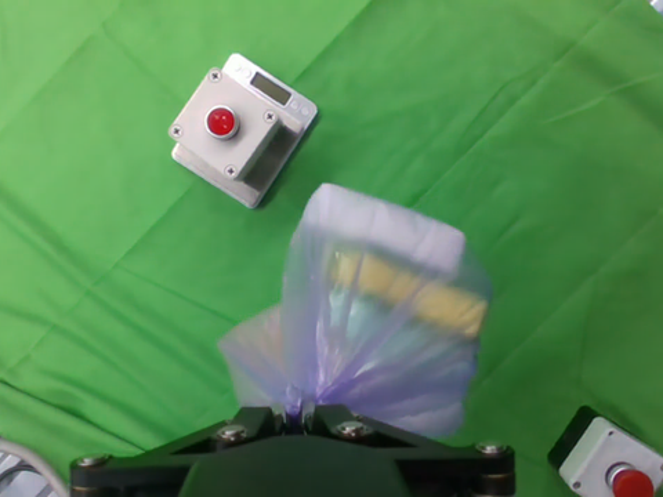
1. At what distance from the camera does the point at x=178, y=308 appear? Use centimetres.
roughly 65.8 centimetres
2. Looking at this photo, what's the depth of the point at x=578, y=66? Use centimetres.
roughly 63.5 centimetres
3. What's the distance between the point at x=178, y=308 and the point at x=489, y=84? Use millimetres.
roughly 396 millimetres
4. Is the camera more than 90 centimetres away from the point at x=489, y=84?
nope
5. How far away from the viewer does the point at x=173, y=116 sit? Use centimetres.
roughly 64.2 centimetres
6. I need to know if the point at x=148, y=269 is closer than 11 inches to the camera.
nope
